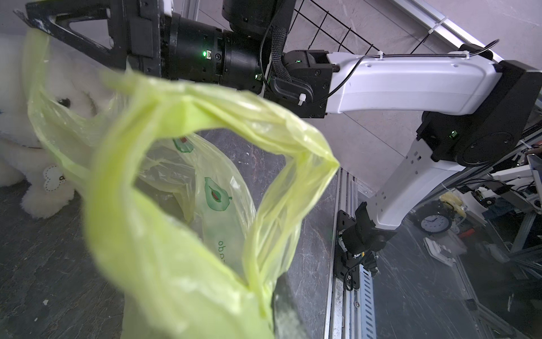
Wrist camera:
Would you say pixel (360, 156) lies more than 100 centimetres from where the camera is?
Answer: No.
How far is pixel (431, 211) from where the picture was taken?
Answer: 71.8 centimetres.
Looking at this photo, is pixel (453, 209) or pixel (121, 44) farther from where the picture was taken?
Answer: Pixel (453, 209).
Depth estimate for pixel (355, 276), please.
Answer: 48.0 centimetres.
